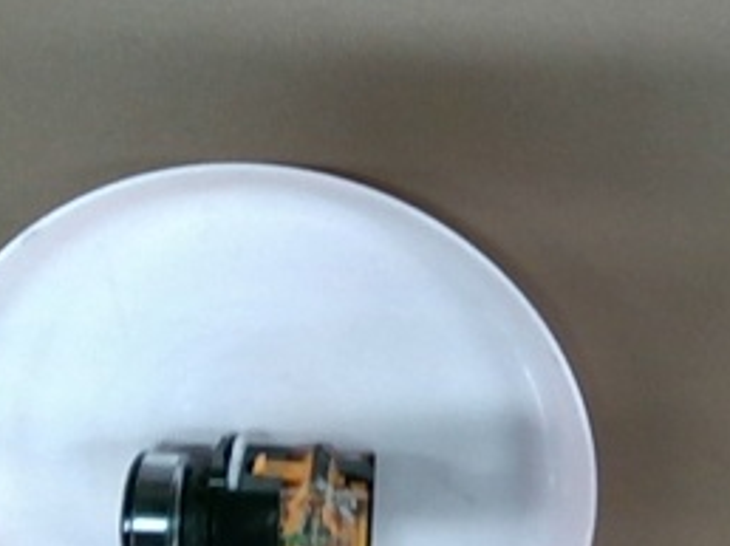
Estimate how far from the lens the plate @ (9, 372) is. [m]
0.31
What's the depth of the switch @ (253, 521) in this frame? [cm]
29
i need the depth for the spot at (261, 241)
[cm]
30
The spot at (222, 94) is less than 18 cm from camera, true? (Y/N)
N
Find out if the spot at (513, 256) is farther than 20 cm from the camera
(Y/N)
Y
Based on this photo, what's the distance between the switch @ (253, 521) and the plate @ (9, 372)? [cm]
8
